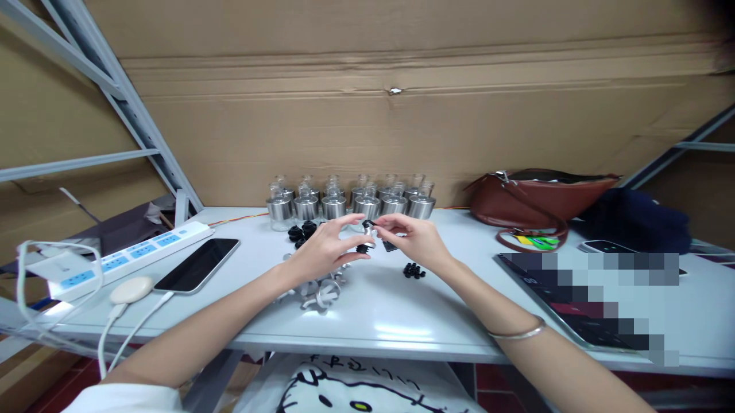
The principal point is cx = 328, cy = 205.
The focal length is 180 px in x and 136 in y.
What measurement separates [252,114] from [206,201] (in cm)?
37.9

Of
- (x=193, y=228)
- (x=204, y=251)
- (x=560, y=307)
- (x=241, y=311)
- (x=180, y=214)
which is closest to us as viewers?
(x=241, y=311)

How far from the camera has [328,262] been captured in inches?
9.12

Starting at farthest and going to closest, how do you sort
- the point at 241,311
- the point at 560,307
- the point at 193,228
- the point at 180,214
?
the point at 180,214
the point at 193,228
the point at 560,307
the point at 241,311

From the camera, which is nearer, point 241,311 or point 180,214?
point 241,311

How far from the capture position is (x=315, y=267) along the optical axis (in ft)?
0.764

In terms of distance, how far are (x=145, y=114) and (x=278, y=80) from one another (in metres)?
0.306

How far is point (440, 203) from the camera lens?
532 mm

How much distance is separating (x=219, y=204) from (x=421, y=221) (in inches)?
23.07

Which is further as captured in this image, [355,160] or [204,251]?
[204,251]

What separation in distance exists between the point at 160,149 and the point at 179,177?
9.6 centimetres

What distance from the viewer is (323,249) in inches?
9.11

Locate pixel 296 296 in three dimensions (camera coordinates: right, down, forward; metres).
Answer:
(-0.048, 0.179, 0.269)

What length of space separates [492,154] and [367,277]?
458 mm

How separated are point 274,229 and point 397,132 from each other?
16.59 inches

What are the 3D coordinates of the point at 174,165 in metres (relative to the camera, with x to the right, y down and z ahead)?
(-0.402, -0.138, 0.473)

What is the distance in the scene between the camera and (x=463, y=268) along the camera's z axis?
0.230m

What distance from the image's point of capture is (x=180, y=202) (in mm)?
521

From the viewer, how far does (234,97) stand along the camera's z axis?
1.208 feet

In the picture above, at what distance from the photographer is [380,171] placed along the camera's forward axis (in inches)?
18.87

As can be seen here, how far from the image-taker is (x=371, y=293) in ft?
0.927

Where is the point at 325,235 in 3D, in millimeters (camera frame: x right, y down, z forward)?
(-3, 52, 243)

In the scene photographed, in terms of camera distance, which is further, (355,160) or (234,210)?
(234,210)
